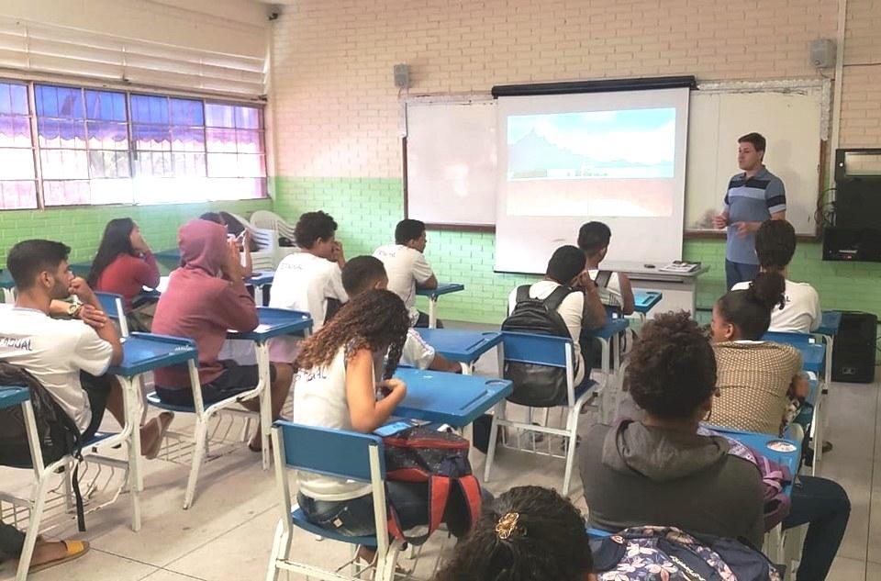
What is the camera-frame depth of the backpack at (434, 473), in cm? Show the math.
Edges: (428, 424), (428, 536)
Real span across the view ≈ 34.1 cm
Apparent span = 536 - 424 = 112 px
Focal length ≈ 770 px
Depth = focal length · real span / apparent span = 770 · 34.1 / 112 = 234.4 cm
